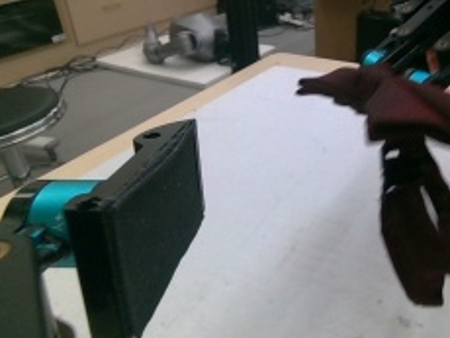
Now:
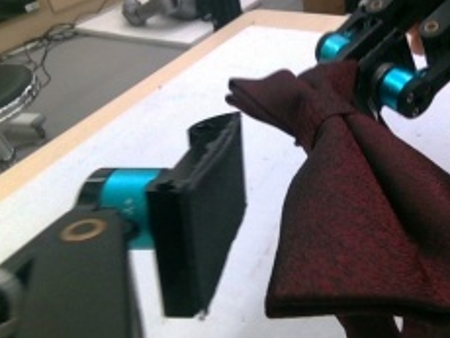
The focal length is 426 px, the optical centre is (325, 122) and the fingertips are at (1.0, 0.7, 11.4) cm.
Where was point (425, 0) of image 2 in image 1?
[437, 30]
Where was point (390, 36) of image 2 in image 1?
[414, 50]
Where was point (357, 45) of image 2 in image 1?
[391, 56]
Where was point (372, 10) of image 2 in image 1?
[401, 35]
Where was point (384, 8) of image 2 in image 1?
[410, 33]
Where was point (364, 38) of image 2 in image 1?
[396, 51]
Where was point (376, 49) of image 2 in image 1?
[404, 58]
